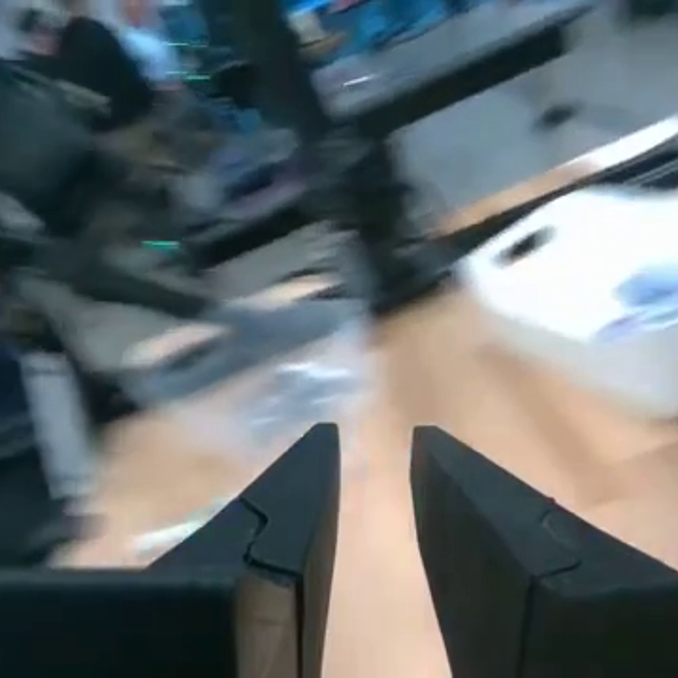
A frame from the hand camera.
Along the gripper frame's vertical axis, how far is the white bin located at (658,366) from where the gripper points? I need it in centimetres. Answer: 8.4 cm down
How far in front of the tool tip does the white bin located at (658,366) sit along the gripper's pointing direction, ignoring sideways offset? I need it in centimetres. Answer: 23.6 cm
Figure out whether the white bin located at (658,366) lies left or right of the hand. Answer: right
